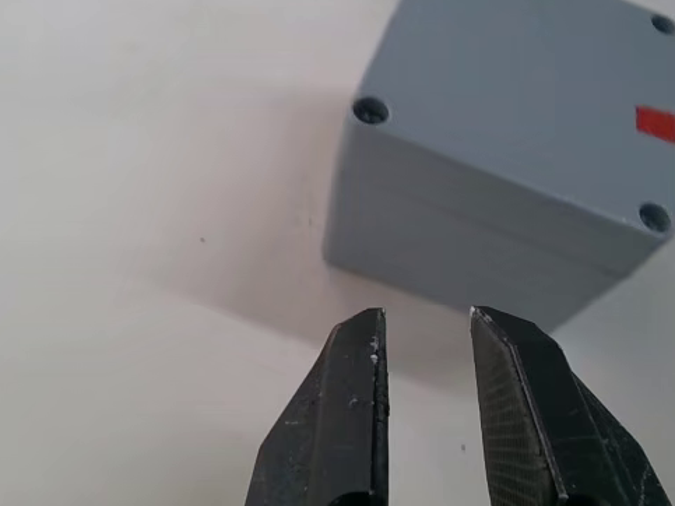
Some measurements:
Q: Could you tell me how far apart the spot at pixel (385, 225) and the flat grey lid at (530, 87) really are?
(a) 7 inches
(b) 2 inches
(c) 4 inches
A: b
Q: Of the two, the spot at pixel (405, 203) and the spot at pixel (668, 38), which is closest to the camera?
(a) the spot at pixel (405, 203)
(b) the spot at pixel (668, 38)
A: a
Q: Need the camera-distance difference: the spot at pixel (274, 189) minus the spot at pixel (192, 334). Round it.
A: 1 inch
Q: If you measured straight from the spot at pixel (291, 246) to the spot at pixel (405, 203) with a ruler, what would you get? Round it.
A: 2 inches
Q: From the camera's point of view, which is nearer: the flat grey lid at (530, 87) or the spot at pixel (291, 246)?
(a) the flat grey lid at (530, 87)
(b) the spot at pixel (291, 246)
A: a
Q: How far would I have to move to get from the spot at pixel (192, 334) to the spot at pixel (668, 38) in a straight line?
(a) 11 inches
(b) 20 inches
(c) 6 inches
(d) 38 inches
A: c
